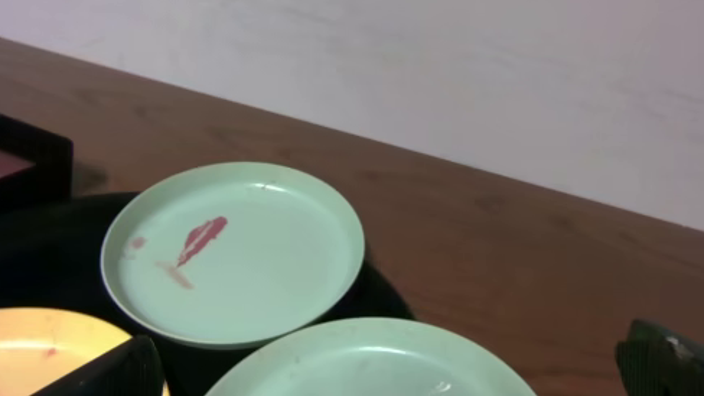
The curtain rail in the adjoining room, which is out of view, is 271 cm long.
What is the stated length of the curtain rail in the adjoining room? 271 cm.
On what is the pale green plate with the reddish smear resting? On a round black object.
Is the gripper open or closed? The gripper is open.
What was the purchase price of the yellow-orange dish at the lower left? The photo cannot tell.
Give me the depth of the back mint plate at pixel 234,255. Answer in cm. Roughly 35.7 cm from the viewpoint.
